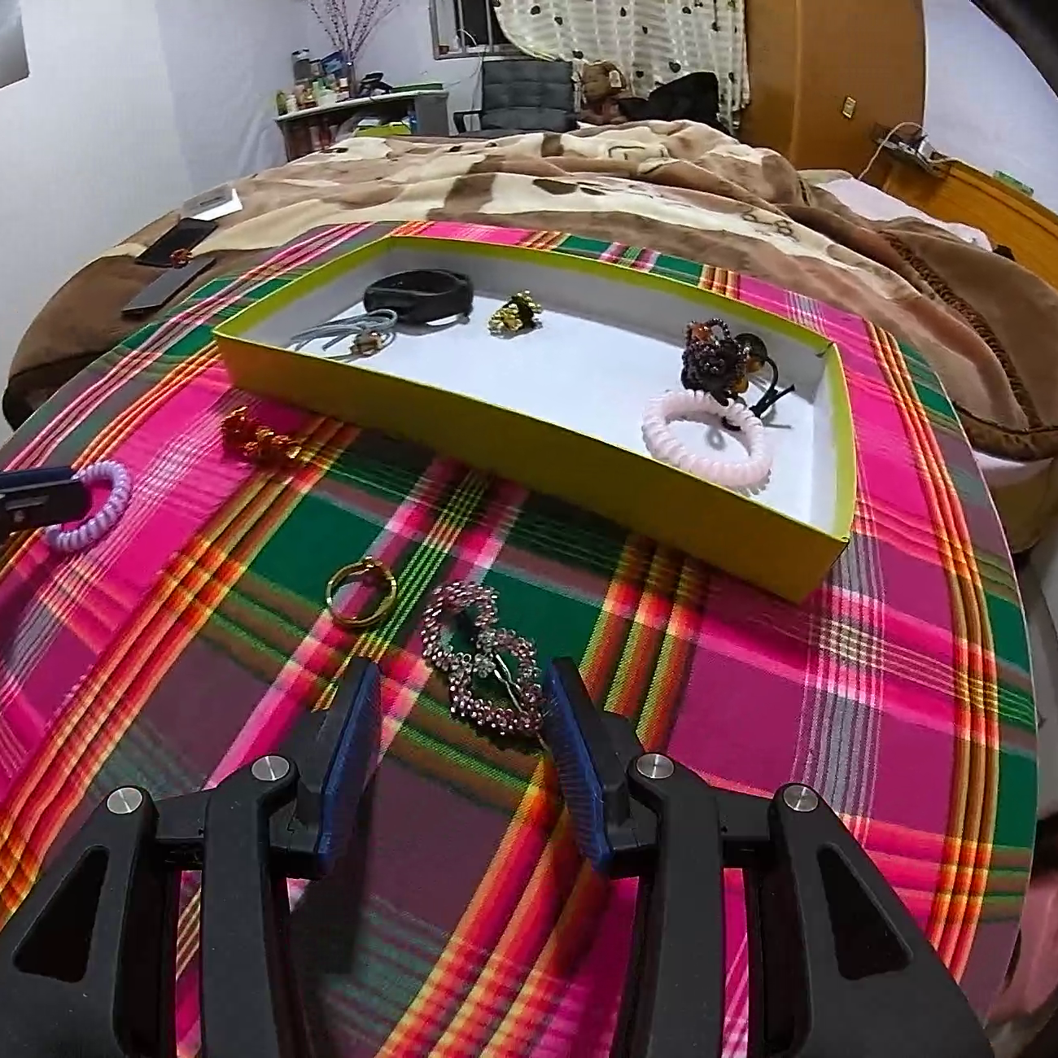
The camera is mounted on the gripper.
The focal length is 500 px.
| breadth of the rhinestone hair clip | 1.0 inches |
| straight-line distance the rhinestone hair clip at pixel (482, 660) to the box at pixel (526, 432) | 2.8 inches |
